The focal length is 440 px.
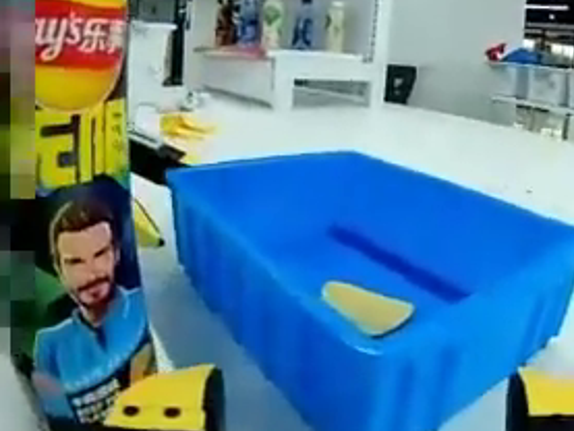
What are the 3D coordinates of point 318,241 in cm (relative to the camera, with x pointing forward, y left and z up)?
(36.4, -2.6, -2.2)

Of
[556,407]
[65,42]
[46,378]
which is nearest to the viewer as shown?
[556,407]

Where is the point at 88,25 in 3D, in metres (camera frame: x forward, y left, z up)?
(0.109, 0.060, 0.052)

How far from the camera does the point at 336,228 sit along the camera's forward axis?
377mm

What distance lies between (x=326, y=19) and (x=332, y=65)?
0.203m

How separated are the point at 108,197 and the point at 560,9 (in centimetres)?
652.4

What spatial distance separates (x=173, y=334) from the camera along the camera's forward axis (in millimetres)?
245

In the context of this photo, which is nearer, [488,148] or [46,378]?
[46,378]

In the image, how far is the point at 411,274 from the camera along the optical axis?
0.303 metres

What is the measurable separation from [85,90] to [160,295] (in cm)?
19.2

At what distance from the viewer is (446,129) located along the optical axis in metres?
0.995

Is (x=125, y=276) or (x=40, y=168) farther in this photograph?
(x=125, y=276)

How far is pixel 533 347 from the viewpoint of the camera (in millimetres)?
202

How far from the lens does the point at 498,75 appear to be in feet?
8.147

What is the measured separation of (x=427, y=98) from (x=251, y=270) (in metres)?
2.904

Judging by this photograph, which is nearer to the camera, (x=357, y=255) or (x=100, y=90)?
(x=100, y=90)

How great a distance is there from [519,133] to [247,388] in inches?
41.28

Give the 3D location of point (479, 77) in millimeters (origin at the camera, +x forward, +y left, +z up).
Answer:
(2606, -1272, 917)

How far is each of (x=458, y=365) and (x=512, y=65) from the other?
2.788 metres

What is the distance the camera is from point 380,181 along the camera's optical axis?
1.104 feet

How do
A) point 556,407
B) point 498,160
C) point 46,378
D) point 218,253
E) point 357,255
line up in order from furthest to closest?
1. point 498,160
2. point 357,255
3. point 218,253
4. point 46,378
5. point 556,407

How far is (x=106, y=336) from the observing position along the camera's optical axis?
14.0 centimetres

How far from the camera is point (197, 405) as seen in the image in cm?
9.1
